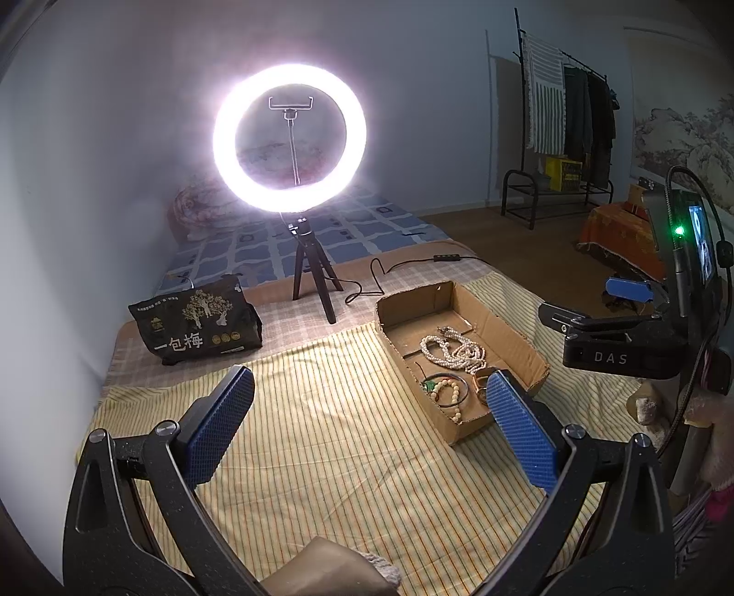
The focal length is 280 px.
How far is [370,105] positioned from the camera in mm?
1519

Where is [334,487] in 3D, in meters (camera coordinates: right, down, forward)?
(-0.038, 0.231, 0.269)

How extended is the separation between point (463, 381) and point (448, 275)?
1.051 feet

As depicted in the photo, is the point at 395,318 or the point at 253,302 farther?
the point at 253,302

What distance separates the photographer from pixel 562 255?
1.408m

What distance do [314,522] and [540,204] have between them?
2.667 meters

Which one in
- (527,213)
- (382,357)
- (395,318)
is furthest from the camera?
(527,213)

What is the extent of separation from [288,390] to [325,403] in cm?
6.6

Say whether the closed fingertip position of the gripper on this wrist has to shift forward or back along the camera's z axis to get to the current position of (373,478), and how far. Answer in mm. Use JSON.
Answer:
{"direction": "forward", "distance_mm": 148}

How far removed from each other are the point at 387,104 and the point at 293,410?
5.956 feet

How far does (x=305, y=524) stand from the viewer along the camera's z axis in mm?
228

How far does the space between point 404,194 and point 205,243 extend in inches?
54.02

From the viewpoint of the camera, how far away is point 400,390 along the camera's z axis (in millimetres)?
387

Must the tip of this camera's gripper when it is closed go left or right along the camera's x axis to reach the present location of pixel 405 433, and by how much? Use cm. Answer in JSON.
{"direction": "right", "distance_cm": 4.9}

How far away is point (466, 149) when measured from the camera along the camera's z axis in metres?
1.872

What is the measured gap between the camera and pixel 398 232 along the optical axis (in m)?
0.943

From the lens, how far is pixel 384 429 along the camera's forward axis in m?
0.335

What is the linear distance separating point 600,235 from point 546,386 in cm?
151.4

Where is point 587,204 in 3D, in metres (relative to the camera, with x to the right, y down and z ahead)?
(2.410, -0.923, 2.294)

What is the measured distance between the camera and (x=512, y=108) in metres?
1.775

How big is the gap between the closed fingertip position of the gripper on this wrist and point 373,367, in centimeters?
31.3

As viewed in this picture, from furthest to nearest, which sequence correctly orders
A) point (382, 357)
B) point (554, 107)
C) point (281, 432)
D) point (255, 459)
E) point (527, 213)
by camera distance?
point (527, 213)
point (554, 107)
point (382, 357)
point (281, 432)
point (255, 459)

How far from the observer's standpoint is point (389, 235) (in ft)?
3.023

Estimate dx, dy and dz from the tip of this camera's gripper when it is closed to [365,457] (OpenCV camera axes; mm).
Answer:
(-2, 171, 173)

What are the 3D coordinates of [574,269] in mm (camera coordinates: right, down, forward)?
(1150, -111, 1266)

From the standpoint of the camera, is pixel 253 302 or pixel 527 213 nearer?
pixel 253 302

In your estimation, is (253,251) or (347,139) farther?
(253,251)
